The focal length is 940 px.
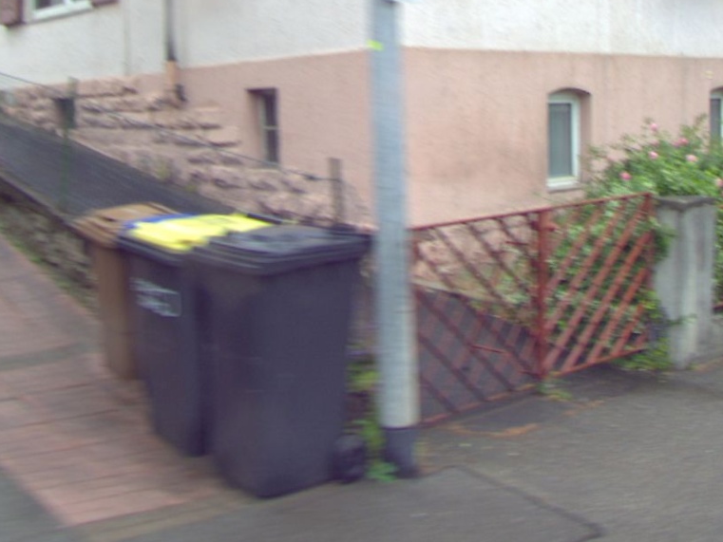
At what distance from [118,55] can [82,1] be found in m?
1.26

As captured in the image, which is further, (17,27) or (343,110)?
(17,27)

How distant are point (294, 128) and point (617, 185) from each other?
2.96 metres

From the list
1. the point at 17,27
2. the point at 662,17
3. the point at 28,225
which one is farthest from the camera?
the point at 17,27

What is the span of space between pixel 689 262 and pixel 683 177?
24.9 inches

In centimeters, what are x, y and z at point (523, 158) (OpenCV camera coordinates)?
(154, -104, 899)

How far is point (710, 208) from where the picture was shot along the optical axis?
6.30 m

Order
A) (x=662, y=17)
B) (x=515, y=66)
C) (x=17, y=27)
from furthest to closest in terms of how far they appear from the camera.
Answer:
1. (x=17, y=27)
2. (x=662, y=17)
3. (x=515, y=66)

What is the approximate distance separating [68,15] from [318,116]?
4.96m

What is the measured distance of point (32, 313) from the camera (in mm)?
6178

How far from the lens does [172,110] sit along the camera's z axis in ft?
32.9

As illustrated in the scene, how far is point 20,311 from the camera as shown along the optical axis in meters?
6.13

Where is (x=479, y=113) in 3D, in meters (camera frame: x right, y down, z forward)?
(1.06, -1.38, 8.49)

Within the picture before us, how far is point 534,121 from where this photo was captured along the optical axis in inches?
357

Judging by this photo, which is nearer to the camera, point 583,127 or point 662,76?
point 583,127

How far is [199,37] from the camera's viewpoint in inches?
378

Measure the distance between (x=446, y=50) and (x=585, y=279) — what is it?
2669mm

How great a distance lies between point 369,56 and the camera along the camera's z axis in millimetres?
7847

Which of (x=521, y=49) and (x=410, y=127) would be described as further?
(x=521, y=49)

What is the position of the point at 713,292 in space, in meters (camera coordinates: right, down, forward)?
(2.33, 0.12, 6.45)

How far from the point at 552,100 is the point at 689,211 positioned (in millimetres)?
3645

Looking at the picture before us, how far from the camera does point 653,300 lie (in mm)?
6243

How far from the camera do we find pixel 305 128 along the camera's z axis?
8.53m
